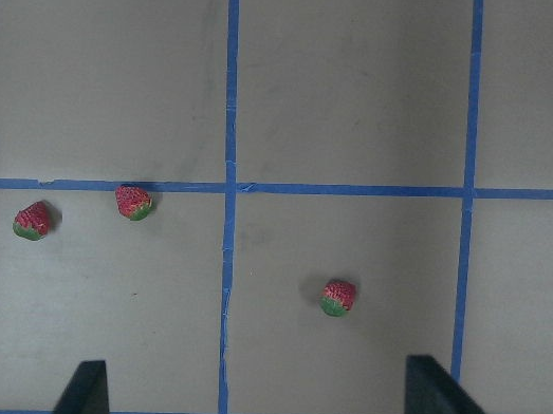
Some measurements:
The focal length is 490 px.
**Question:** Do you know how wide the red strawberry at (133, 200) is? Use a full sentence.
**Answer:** The physical width of the red strawberry at (133, 200) comes out to 3.1 centimetres.

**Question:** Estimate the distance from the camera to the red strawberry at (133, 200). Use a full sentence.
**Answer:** Along the camera's viewing axis, the red strawberry at (133, 200) is 45.7 centimetres out.

